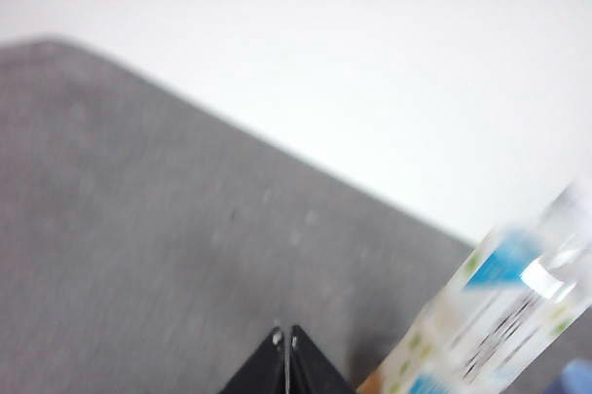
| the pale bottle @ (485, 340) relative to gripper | Right: 10.6 cm; down: 6.8 cm; forward: 10.1 cm |
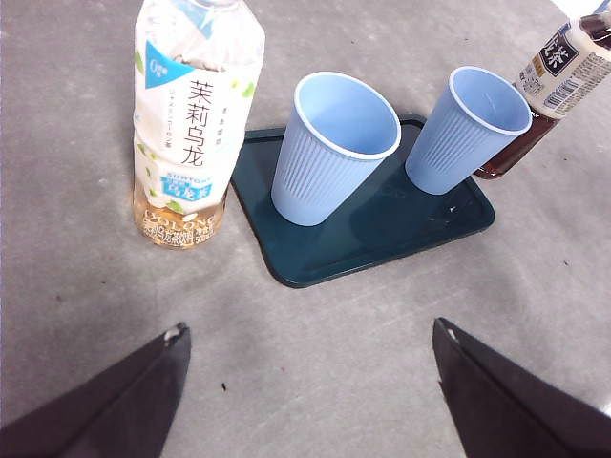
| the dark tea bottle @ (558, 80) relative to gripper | Right: 21.6 cm; up: 6.0 cm; forward: 30.1 cm |
